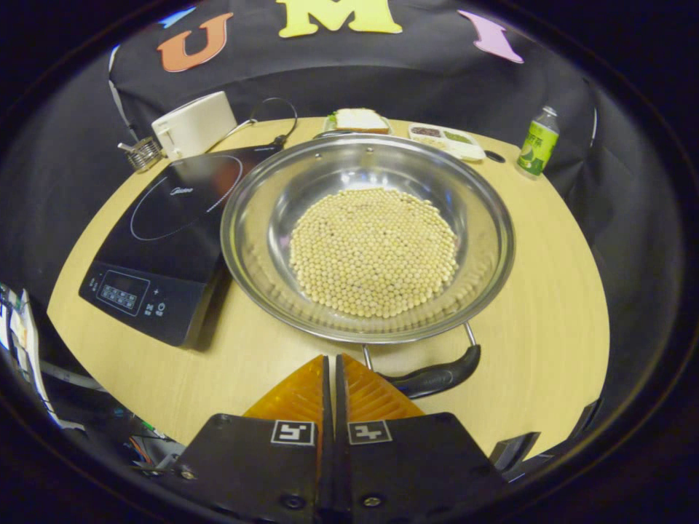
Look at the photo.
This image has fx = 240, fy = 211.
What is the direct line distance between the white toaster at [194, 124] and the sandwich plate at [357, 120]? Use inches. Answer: Somewhere around 15.0 inches.
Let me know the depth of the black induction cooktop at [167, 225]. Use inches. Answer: I'd estimate 8.9 inches.
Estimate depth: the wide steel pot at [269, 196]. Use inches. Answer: Roughly 9.6 inches from the viewpoint.
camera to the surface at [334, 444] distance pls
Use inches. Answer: 2.3 inches, roughly.
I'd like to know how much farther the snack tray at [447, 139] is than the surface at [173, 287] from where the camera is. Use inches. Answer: The snack tray at [447, 139] is 9.8 inches farther back.
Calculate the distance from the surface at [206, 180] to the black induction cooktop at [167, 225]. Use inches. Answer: approx 4.1 inches
